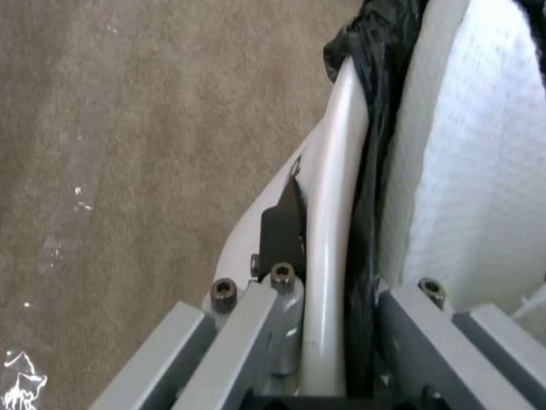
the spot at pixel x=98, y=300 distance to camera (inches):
17.2
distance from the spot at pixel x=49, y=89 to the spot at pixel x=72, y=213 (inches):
7.1
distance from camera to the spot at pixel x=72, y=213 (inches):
18.1
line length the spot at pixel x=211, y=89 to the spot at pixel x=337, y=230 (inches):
22.8
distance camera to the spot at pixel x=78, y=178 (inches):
18.9
